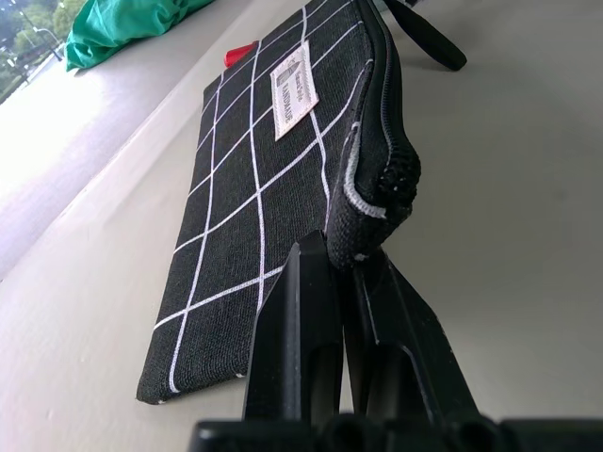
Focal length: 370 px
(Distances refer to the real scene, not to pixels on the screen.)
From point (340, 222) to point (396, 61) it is 0.07 m.
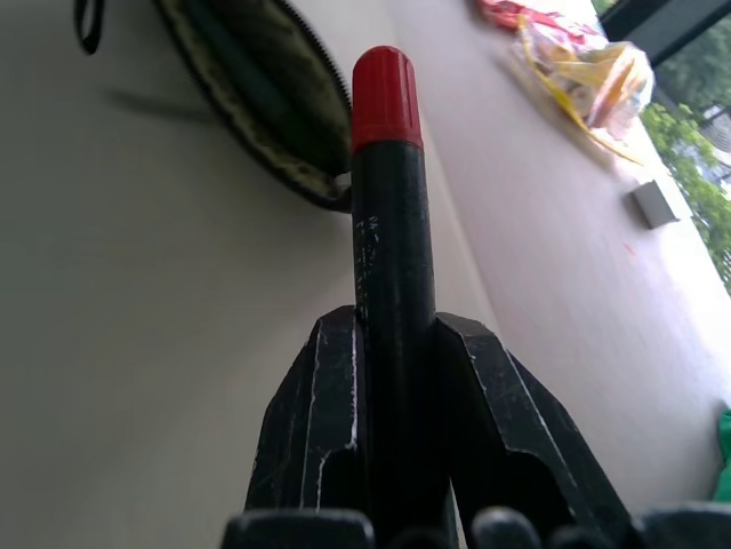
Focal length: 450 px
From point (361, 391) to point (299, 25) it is 0.18 m.
